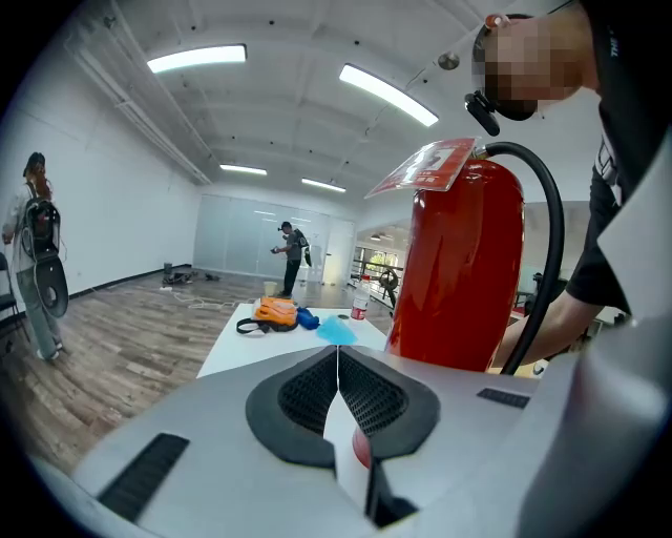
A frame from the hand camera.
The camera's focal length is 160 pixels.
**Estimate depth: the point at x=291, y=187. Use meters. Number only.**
4.594

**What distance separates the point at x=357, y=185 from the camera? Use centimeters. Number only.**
484.8

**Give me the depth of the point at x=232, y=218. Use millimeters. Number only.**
4090

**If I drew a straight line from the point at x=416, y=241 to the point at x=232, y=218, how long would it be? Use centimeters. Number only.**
527.2

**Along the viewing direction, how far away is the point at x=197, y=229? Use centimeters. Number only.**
374.6

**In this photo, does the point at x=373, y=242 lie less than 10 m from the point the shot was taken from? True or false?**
true

